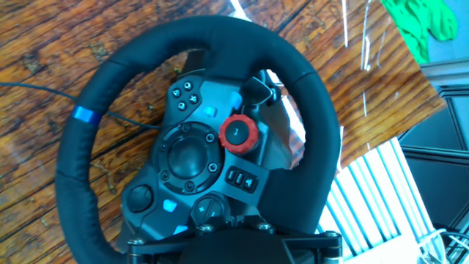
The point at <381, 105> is 5.0 centimetres above the table.
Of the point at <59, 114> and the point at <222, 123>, the point at <222, 123> is higher.
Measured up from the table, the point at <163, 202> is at 15.9 centimetres.
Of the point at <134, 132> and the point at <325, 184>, the point at <134, 132> is lower.
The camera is 46.1 centimetres above the table.
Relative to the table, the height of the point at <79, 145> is 9.1 centimetres.
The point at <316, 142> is 25.3 centimetres above the table.
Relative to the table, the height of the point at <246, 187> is 21.2 centimetres.
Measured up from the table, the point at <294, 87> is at 23.1 centimetres.
